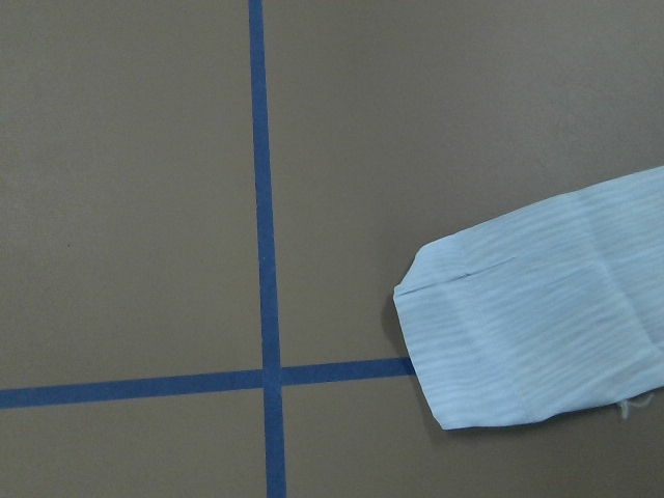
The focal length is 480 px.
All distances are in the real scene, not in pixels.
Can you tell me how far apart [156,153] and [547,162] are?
9.98 inches

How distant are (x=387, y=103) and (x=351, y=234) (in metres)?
0.099

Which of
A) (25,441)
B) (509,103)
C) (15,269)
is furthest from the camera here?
(509,103)

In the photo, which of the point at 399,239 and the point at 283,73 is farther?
the point at 283,73

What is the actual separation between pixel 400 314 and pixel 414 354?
0.023 m

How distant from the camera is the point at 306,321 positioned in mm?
277

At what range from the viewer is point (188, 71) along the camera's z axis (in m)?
0.329

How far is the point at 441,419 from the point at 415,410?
0.015 metres

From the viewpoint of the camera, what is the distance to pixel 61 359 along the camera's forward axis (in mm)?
265

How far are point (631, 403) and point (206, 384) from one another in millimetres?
236

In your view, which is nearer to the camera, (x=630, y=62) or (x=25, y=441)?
(x=25, y=441)

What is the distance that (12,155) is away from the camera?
0.303m

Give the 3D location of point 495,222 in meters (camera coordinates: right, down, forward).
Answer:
(0.101, -0.018, 0.300)

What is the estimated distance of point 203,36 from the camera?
1.110ft

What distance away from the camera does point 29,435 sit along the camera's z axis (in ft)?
0.827

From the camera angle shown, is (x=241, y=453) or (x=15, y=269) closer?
(x=241, y=453)

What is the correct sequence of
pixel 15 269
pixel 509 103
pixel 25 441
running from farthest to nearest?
pixel 509 103
pixel 15 269
pixel 25 441

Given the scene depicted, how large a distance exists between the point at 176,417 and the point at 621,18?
414 millimetres

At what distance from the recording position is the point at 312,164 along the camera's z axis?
12.19 inches

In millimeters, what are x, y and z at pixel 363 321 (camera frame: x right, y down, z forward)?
(18, 40, 278)

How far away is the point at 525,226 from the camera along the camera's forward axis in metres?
0.299

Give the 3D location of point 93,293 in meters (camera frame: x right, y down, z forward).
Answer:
(-0.137, 0.024, 0.277)

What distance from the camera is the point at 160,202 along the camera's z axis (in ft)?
0.974
